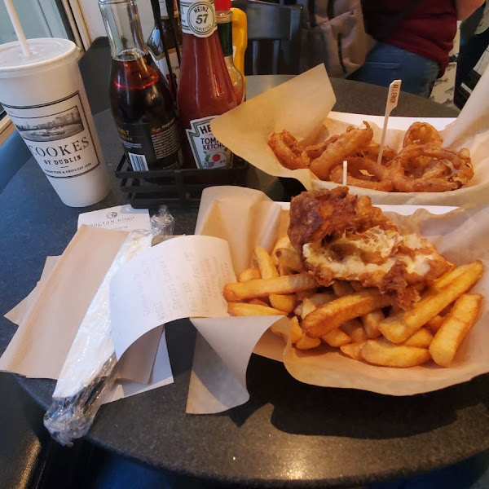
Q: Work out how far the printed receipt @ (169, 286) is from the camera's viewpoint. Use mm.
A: 503 mm
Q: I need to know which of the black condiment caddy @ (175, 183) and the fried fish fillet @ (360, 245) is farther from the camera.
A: the black condiment caddy
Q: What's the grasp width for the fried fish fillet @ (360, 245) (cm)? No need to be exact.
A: 7 cm
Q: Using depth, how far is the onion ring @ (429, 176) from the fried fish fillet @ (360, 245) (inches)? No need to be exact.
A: 7 in
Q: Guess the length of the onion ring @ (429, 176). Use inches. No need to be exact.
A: 3 in
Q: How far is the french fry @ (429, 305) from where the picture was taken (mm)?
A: 496 mm
